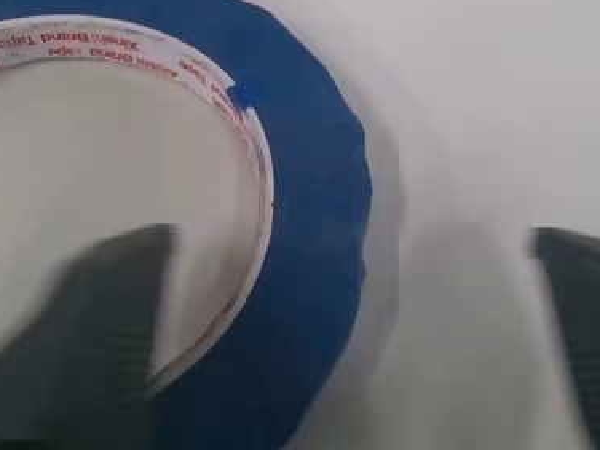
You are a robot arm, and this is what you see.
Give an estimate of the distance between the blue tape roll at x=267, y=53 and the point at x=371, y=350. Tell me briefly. 6.4cm or so.
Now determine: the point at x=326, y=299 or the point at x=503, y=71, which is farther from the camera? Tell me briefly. The point at x=503, y=71 is further.
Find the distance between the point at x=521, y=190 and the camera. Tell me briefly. The depth is 13.6cm.
